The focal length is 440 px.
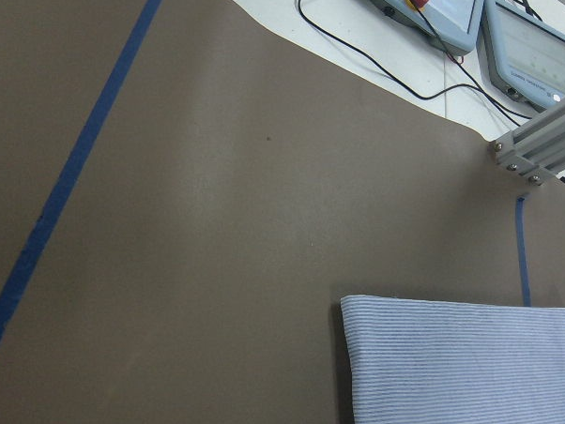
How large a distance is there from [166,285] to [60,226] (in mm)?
70

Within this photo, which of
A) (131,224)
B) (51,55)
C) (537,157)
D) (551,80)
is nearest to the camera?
(131,224)

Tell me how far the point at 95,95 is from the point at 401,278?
0.264 m

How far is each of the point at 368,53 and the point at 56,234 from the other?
51.3 centimetres

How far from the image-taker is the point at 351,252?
1.109ft

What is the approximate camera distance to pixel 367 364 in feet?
0.992

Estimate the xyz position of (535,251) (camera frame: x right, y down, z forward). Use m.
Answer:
(0.253, 0.040, 0.438)

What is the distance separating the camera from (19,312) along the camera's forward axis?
0.744ft

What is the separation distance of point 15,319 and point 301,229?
0.189 m

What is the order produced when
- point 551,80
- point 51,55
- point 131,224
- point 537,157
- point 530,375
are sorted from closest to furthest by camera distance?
point 131,224, point 51,55, point 530,375, point 537,157, point 551,80

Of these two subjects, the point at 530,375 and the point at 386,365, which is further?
the point at 530,375

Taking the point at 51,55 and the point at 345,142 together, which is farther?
the point at 345,142

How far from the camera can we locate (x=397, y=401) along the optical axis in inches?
11.81

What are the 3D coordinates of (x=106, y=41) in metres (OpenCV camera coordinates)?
(-0.129, -0.124, 0.319)

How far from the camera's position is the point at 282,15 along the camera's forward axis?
581 mm

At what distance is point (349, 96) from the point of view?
412mm

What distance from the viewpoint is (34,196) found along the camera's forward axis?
9.99 inches

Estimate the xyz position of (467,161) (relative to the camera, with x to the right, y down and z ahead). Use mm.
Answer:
(189, -51, 448)

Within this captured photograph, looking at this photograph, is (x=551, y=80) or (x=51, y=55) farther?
(x=551, y=80)

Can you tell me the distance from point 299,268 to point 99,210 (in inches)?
5.49

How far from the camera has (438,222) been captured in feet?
1.292

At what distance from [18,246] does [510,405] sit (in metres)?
0.367

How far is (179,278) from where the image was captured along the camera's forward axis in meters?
0.272
